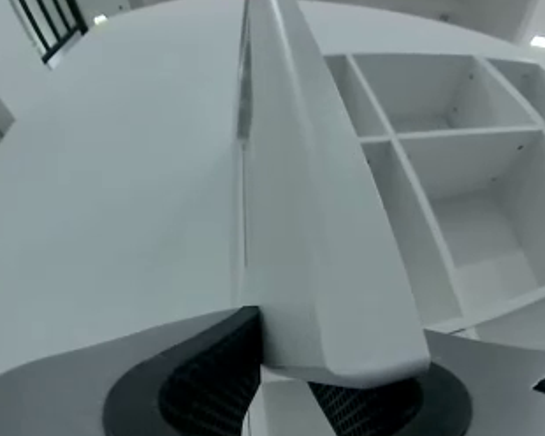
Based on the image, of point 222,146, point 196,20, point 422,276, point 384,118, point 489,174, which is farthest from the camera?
point 196,20

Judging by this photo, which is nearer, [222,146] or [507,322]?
[507,322]

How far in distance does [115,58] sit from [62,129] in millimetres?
590

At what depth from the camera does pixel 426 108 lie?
2.371 feet

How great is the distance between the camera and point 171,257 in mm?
620

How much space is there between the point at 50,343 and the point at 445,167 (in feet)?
3.36

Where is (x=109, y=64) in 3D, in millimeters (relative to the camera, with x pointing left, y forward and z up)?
(912, 1181, 825)

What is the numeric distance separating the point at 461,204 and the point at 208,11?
190.5cm

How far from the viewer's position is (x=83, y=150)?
33.13 inches

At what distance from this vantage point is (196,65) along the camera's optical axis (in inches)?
41.54

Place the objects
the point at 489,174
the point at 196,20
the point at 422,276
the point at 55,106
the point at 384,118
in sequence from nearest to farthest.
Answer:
1. the point at 422,276
2. the point at 384,118
3. the point at 489,174
4. the point at 55,106
5. the point at 196,20

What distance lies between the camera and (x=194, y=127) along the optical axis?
83.5cm

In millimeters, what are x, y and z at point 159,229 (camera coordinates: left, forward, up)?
(291, 659, -34)

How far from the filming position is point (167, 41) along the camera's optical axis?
1.25m

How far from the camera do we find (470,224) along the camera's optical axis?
0.58 m

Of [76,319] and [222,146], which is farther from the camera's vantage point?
[222,146]

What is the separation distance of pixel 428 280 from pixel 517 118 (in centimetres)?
50.3

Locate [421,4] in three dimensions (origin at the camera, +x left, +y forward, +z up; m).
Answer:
(-2.365, 3.015, 3.287)

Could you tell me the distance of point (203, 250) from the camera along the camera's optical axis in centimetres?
62.0

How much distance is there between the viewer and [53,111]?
101.1 centimetres

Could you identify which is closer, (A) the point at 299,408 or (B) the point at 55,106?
(A) the point at 299,408

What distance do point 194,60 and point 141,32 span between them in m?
0.75

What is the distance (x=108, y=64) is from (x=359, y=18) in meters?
1.50
